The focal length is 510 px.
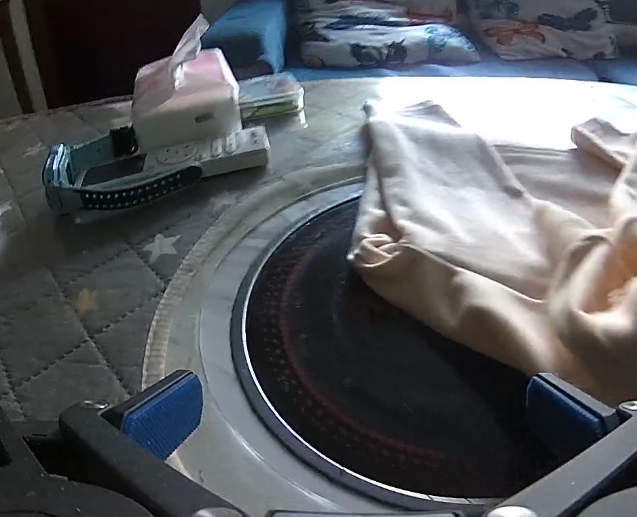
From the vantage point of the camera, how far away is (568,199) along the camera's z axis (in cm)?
31.5

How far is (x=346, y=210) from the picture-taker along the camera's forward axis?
1.101 ft

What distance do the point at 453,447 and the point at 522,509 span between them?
0.456 ft

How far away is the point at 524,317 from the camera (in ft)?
0.70

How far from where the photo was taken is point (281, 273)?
0.951 feet

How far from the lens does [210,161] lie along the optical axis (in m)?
0.37

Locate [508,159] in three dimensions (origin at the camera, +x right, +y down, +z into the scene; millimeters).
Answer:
(143, -75, 357)

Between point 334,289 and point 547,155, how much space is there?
0.21m

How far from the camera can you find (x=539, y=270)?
241 millimetres

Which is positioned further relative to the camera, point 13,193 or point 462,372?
point 13,193

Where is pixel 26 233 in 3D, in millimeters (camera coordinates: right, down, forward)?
(-229, -18, 345)

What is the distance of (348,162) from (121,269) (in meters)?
0.19

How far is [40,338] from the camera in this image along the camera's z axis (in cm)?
25.5

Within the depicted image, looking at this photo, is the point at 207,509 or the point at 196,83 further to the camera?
the point at 196,83

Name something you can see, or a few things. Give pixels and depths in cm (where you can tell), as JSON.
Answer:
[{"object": "cream garment", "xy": [553, 245]}, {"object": "black inset disc", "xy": [363, 374], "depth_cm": 22.8}, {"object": "tissue box", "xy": [187, 102], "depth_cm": 38.5}, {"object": "remote", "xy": [200, 157], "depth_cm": 37.2}]

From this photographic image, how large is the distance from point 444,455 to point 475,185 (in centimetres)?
20.3

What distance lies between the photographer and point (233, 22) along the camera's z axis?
4.589 feet

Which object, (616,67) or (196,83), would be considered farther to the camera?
(616,67)
